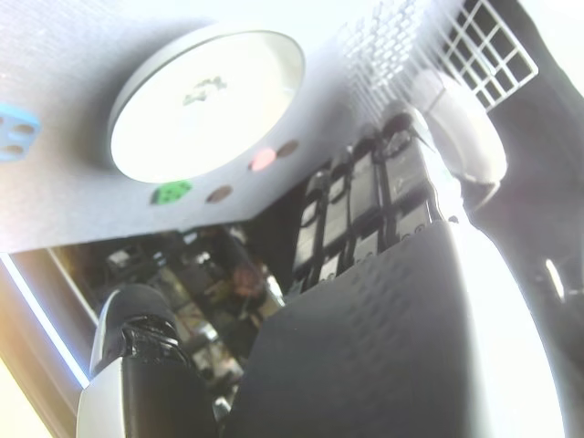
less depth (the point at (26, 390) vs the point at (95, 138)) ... The point at (95, 138)
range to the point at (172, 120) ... 0.27 m
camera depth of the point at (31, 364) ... 0.43 m
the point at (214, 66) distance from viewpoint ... 0.25 m
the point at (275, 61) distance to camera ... 0.27 m
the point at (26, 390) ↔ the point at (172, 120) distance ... 0.46 m
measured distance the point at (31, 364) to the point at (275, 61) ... 0.54 m
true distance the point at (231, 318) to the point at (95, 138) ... 2.82 m
